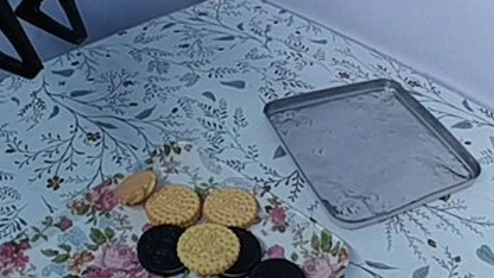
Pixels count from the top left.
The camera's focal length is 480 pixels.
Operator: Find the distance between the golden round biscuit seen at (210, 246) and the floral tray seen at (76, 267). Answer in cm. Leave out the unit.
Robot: 11
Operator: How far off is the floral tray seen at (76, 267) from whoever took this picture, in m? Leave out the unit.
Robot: 0.37
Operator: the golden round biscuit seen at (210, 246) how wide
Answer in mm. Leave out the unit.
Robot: 47
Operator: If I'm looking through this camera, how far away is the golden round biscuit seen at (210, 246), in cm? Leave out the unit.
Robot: 36
